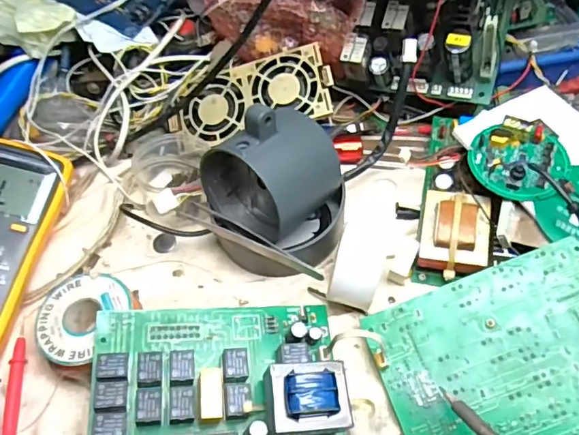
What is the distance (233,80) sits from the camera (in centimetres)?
45.0

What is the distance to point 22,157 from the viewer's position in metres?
0.416

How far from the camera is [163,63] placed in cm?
46.6

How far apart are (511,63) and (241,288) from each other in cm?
30.4

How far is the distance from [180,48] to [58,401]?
323mm

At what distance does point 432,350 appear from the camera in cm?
34.4

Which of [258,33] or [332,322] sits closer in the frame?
[332,322]

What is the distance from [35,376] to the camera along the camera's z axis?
1.212 feet

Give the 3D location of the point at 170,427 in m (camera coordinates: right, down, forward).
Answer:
(-0.073, 0.129, 0.318)

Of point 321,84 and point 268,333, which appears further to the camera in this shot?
point 321,84

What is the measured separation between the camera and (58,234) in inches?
17.03

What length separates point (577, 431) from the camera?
0.308m

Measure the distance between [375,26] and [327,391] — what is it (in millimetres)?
294

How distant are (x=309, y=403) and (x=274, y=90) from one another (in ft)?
0.846

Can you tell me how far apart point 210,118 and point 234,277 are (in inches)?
5.65

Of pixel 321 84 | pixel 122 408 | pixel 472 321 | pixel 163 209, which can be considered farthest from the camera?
pixel 321 84

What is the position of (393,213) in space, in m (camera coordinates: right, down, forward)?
(0.087, -0.003, 0.430)

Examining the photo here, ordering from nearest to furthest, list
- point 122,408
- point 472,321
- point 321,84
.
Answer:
point 122,408
point 472,321
point 321,84

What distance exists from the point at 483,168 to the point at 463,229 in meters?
0.050

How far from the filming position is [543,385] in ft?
1.057

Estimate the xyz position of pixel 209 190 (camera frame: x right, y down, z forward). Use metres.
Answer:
(-0.060, -0.020, 0.390)

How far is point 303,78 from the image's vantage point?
43.7 cm

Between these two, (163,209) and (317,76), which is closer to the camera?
(163,209)
